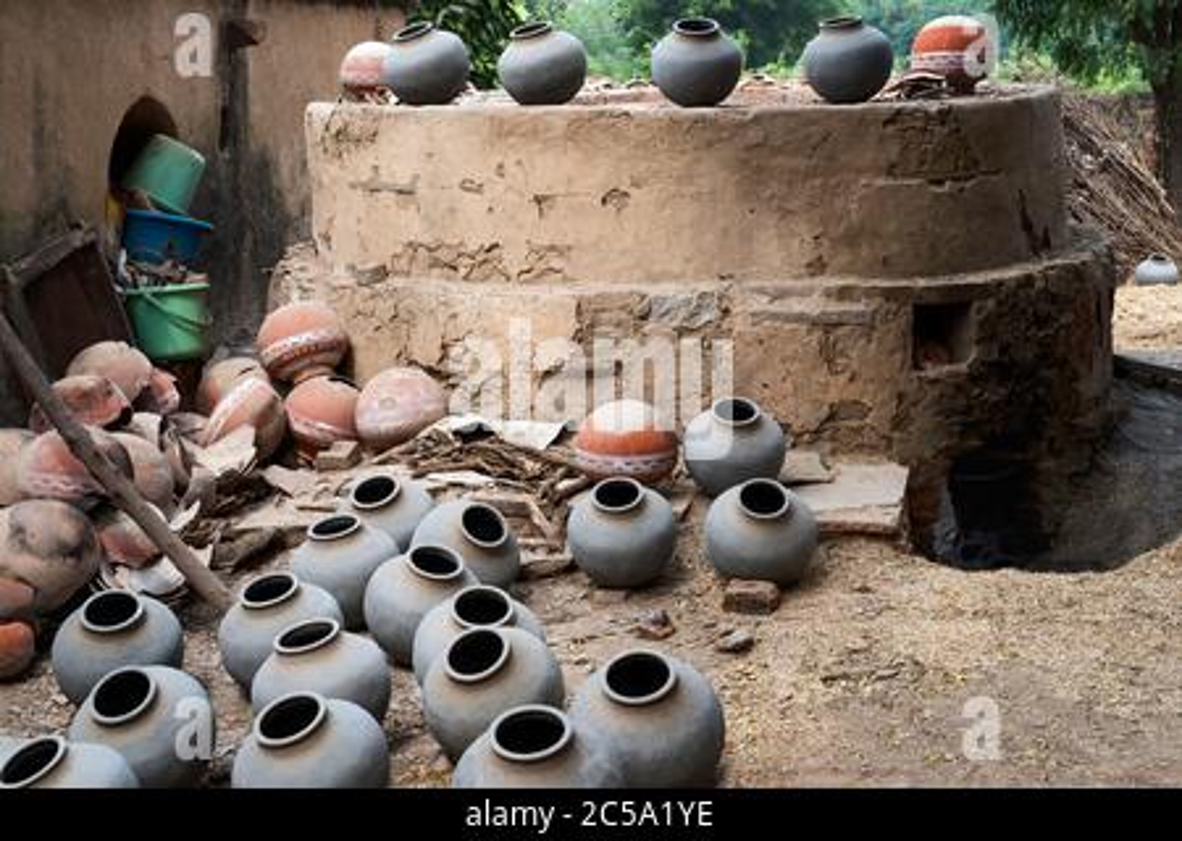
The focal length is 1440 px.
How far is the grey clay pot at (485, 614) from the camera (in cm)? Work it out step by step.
Edges: (411, 668), (541, 623)
Actual span: about 38.7 cm
Span in pixels = sqrt((541 - 411)^2 + (668 - 623)^2) = 138 px
Depth = focal length * actual span / span in pixels = 1440 * 38.7 / 138 = 403.8 cm
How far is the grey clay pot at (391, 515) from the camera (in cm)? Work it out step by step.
Edges: (355, 481), (415, 529)
Actual span: about 26.5 cm
Span in pixels = sqrt((415 - 355)^2 + (529 - 481)^2) = 77 px
Depth = focal length * actual span / span in pixels = 1440 * 26.5 / 77 = 495.6 cm
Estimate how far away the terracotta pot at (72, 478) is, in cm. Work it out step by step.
Edges: (15, 468), (133, 468)
Actual span: about 39.2 cm
Span in pixels = 133 - 15 = 118 px
Depth = focal length * actual span / span in pixels = 1440 * 39.2 / 118 = 478.4 cm
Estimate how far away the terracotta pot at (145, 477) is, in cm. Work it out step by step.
Edges: (130, 433), (168, 511)
Actual span: about 31.3 cm
Span in pixels = sqrt((168 - 130)^2 + (511 - 433)^2) = 87 px
Depth = focal length * actual span / span in pixels = 1440 * 31.3 / 87 = 518.1 cm
